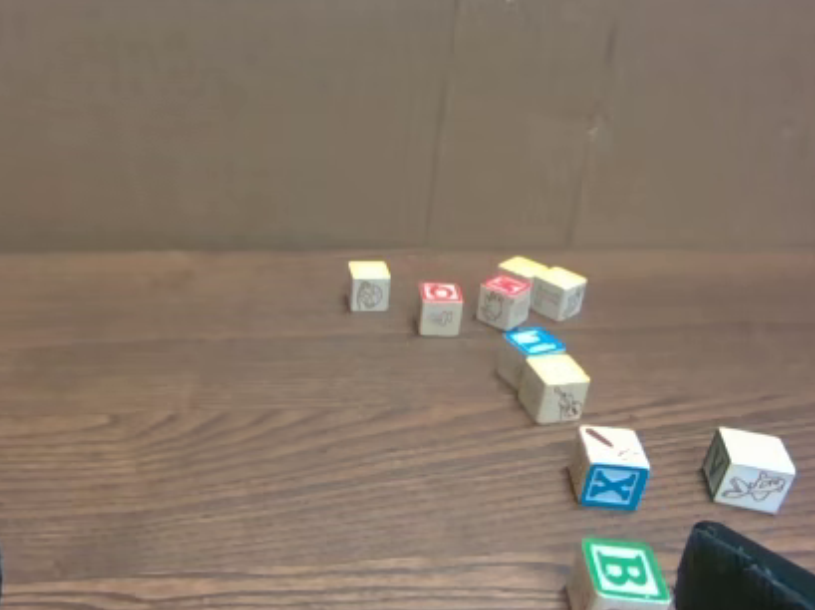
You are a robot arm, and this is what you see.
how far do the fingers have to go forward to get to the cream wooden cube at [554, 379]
About 263 millimetres.
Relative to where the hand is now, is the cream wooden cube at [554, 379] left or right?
Going by the photo, right.
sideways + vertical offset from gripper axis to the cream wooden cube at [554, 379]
It's 134 millimetres right and 125 millimetres down.
